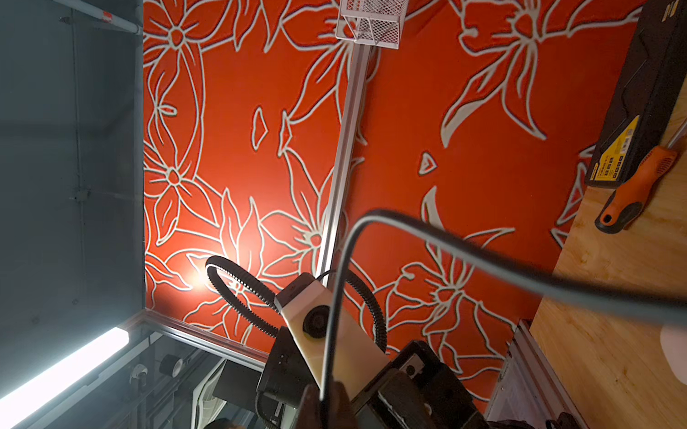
As for point (x=24, y=244) and point (x=79, y=126), the farther away is point (x=79, y=126).
Measured from the camera, point (x=553, y=50) is 55.1 cm away.
Point (x=472, y=94) is at a depth of 58.7 cm.
The Euclidean distance from point (x=148, y=259) to point (x=553, y=50) measures 100.1 cm.
In the depth comparison of point (x=539, y=255) and point (x=617, y=398), the closer one is point (x=617, y=398).
